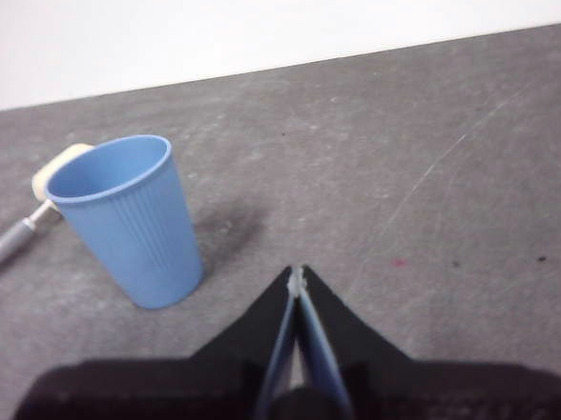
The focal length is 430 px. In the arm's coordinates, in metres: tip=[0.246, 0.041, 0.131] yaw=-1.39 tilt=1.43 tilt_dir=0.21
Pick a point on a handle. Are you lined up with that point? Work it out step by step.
Handle: pixel (19, 233)
Where the gripper would land if it went straight down: below the picture
Error right in the picture ~ -0.285 m
Error up in the picture ~ 0.236 m
Picture right, in the arm's axes = (cos(yaw), sin(yaw)) = (cos(-1.39), sin(-1.39)) = (0.180, -0.984)
Picture up, in the arm's axes = (-sin(yaw), cos(yaw)) = (0.984, 0.180)
Move = error right * picture right + error up * picture up = -0.285 * (0.180, -0.984) + 0.236 * (0.984, 0.180) = (0.181, 0.323) m
New position = tip + move = (0.246, 0.041) + (0.181, 0.323) = (0.427, 0.364) m
Length of the move = sqrt(0.181**2 + 0.323**2) = 0.370 m
Lined up (within 0.02 m)? 0.370 >= 0.02, so no
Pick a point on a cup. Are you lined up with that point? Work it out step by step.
Cup: pixel (119, 194)
Where the gripper would land if it went straight down: below the picture
Error right in the picture ~ -0.107 m
Error up in the picture ~ 0.114 m
Picture right, in the arm's axes = (cos(yaw), sin(yaw)) = (cos(-1.39), sin(-1.39)) = (0.180, -0.984)
Picture up, in the arm's axes = (-sin(yaw), cos(yaw)) = (0.984, 0.180)
Move = error right * picture right + error up * picture up = -0.107 * (0.180, -0.984) + 0.114 * (0.984, 0.180) = (0.093, 0.126) m
New position = tip + move = (0.246, 0.041) + (0.093, 0.126) = (0.339, 0.167) m
Length of the move = sqrt(0.093**2 + 0.126**2) = 0.157 m
Lined up (within 0.02 m)? 0.157 >= 0.02, so no
